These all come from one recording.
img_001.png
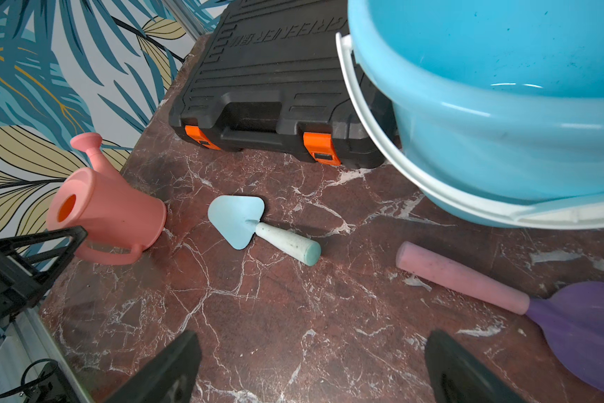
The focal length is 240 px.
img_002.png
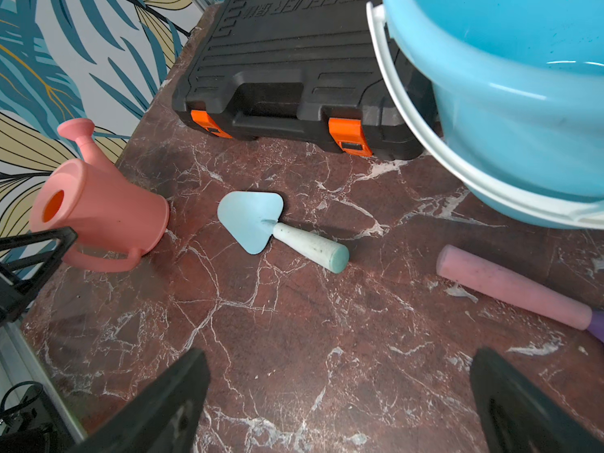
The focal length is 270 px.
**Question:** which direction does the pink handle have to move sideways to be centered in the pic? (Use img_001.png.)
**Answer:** left

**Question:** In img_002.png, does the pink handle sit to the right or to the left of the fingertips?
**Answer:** right

